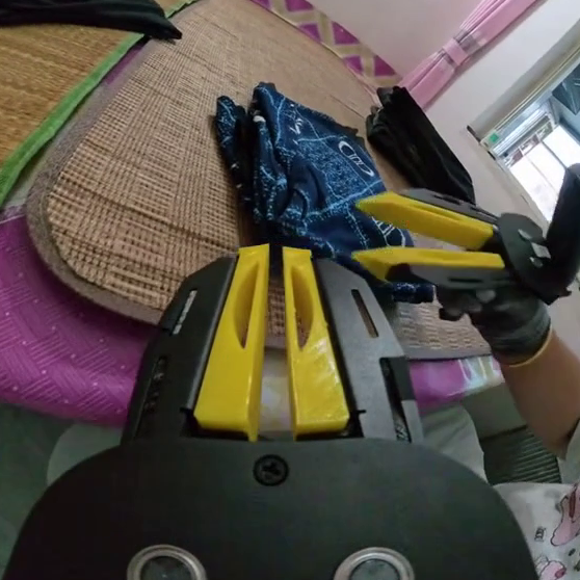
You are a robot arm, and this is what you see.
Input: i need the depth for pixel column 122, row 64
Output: 341 mm
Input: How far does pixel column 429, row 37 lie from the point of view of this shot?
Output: 1668 mm
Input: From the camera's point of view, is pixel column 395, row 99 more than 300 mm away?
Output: yes
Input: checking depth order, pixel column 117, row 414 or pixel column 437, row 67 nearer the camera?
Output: pixel column 117, row 414
